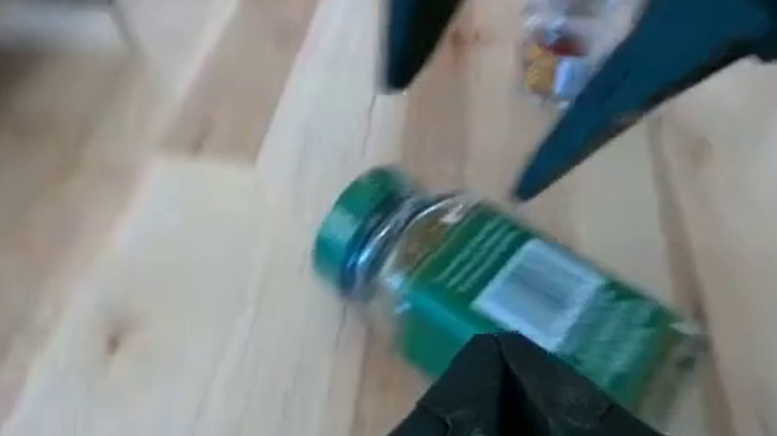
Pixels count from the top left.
Hit the orange-filled bottle at pixel (x=572, y=18) from its left side, as seen in the image: would it move toward the picture's middle?
Answer: no
If the photo is rotated 180 degrees, on which side of the green-capped jar does the orange-filled bottle at pixel (x=572, y=18) appear, right or left?
Answer: left
After mirroring the image left-to-right, which would appear higher, the orange-filled bottle at pixel (x=572, y=18) or the green-capped jar?
Answer: the orange-filled bottle
To make the green-capped jar as far from the camera as the orange-filled bottle at pixel (x=572, y=18), which way would the green-capped jar need to move, toward the camera or away from the camera?
Answer: away from the camera
If a background remover erased everything farther away than the nearer of the orange-filled bottle at pixel (x=572, y=18) and the green-capped jar, would the orange-filled bottle at pixel (x=572, y=18) survive?
Answer: no
